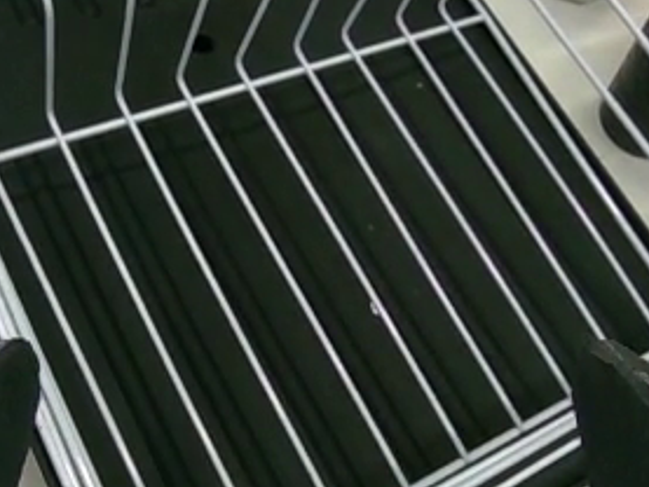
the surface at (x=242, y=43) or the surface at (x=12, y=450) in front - The surface at (x=12, y=450).
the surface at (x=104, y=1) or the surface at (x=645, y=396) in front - The surface at (x=645, y=396).
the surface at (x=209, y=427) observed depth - 34.2 cm.
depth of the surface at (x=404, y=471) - 35.0 cm.
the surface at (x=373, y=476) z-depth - 34.7 cm.
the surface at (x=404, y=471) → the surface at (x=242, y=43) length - 21.5 cm.
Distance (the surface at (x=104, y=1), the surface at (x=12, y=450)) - 33.8 cm.
